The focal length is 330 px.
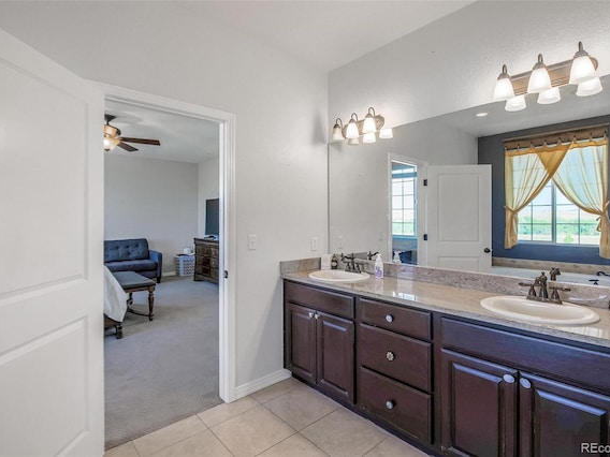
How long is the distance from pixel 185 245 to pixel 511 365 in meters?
7.22

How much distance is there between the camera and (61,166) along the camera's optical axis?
155 cm

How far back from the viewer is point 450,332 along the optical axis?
1620 millimetres

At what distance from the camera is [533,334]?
4.46 ft

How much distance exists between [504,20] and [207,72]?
1.89 metres

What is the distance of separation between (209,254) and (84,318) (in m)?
4.83

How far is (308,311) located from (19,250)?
1696 millimetres

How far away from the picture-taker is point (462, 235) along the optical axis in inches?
86.9

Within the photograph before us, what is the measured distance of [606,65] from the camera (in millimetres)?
1603

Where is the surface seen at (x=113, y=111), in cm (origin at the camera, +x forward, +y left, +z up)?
(401, 235, 145)

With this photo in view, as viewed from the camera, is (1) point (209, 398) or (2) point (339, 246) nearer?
(1) point (209, 398)

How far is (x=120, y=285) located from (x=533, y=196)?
4156mm

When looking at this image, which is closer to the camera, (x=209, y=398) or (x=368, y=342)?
(x=368, y=342)

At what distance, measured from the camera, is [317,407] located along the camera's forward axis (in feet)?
7.47

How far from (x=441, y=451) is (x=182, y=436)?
1.49 metres

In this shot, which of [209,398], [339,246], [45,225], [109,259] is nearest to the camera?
[45,225]

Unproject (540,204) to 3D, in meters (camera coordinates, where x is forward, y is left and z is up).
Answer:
(1.88, -1.37, 0.14)

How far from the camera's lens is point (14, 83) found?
132 centimetres

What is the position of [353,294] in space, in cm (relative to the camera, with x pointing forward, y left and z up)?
(209, -32, -42)

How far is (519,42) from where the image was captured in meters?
1.87

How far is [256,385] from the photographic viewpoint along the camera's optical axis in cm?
250

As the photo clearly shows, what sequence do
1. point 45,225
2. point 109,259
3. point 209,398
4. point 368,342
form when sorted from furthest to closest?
1. point 109,259
2. point 209,398
3. point 368,342
4. point 45,225

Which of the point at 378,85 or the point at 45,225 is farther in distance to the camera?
the point at 378,85
